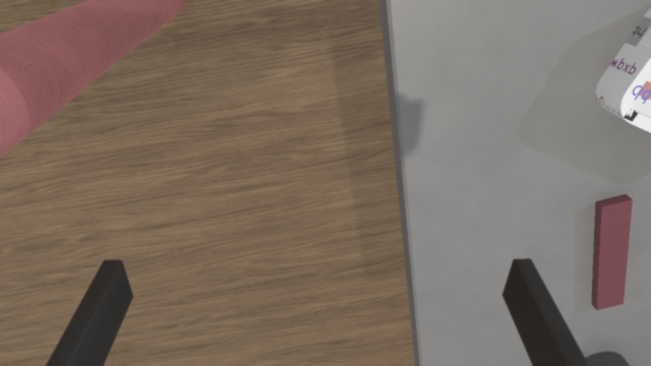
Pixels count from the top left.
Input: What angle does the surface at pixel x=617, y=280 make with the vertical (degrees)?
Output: 90°
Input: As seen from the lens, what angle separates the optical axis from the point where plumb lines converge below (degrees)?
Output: 29°
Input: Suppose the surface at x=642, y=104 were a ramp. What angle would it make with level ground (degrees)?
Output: 0°
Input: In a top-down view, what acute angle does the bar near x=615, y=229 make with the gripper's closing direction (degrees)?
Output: 75°
